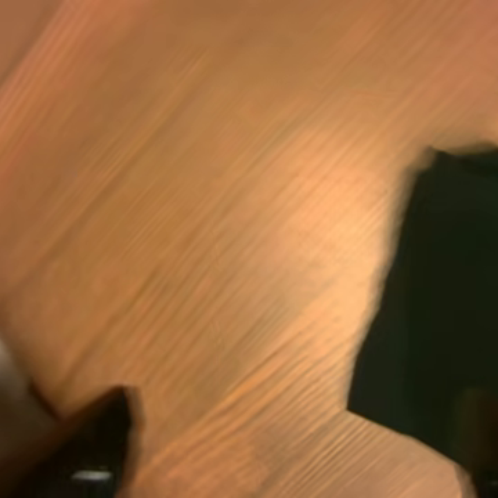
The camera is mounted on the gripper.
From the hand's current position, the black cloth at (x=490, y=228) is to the right.
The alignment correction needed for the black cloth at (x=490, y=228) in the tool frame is 0.134 m to the right and 0.046 m down.
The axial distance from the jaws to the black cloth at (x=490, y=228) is 0.216 m.
